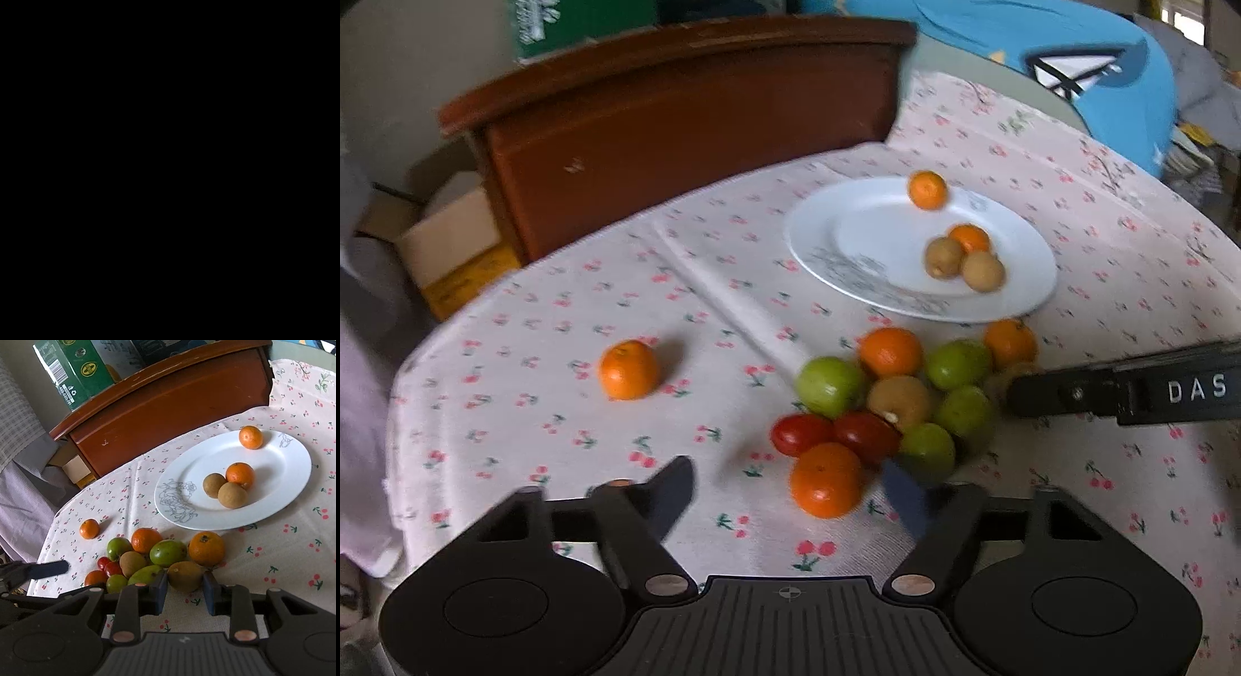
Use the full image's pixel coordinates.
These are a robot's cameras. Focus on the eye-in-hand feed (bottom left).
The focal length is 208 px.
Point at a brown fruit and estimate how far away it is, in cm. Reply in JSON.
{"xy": [185, 576], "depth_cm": 13.8}
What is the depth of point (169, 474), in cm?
29.8
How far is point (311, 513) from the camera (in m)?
0.170
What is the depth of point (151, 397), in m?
0.342
